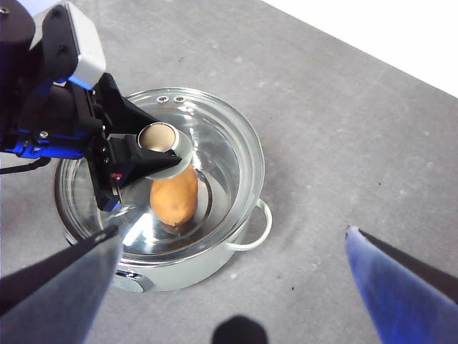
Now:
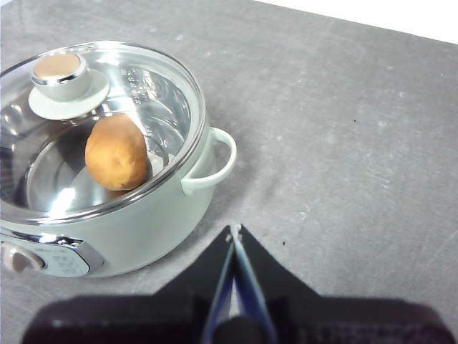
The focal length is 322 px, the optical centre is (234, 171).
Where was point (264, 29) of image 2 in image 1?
[318, 64]
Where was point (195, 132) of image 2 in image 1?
[242, 207]
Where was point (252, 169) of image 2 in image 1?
[279, 213]
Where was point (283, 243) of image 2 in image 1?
[292, 288]
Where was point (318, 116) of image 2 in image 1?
[347, 172]
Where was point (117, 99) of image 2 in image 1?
hidden
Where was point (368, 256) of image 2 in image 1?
[358, 315]
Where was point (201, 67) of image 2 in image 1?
[253, 98]
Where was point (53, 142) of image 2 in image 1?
hidden
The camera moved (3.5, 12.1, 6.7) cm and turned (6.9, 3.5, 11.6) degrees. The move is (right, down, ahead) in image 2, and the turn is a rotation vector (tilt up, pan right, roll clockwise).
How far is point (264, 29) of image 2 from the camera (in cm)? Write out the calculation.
Match in image 1: (318, 64)
Lens distortion: small
Without the rotation = (318, 64) rotated by (-6.9, -3.5, -11.6) degrees = (277, 94)
Parallax in y = 94 − 29 = 65 px
Pixels from centre = 94 − 171 = -77 px
Depth = (focal length × move down − pixels from centre × move ahead) / parallax = (322 × 12.1 − (-77) × 6.7) / 65 = (3896.2 − (-515.9)) / 65 = 4412.1 / 65 = 67.9 cm
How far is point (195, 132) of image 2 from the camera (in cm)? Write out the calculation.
Match in image 1: (242, 207)
Lens distortion: small
Without the rotation = (242, 207) rotated by (-6.9, -3.5, -11.6) degrees = (234, 246)
Parallax in y = 246 − 132 = 114 px
Pixels from centre = 246 − 171 = 75 px
Depth = (focal length × move down − pixels from centre × move ahead) / parallax = (322 × 12.1 − 75 × 6.7) / 114 = (3896.2 − 502.5) / 114 = 3393.7 / 114 = 29.8 cm
